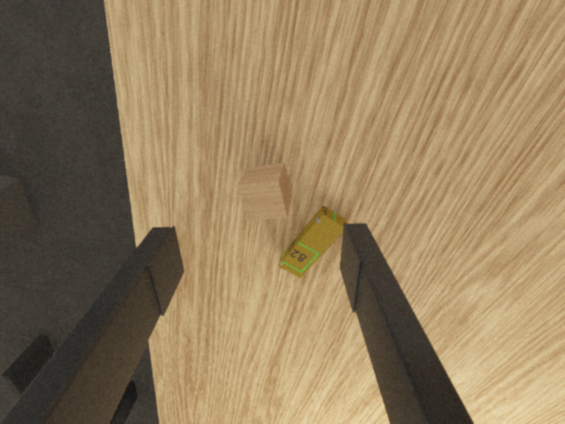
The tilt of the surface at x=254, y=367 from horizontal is 0 degrees.
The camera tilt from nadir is 34 degrees.
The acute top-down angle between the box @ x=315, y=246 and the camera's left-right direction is 60 degrees.
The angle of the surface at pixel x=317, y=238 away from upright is 90 degrees.
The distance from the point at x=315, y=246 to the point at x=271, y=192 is 9.1 centimetres.
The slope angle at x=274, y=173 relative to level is 90 degrees.
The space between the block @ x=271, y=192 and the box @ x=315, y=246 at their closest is 3.2 centimetres.
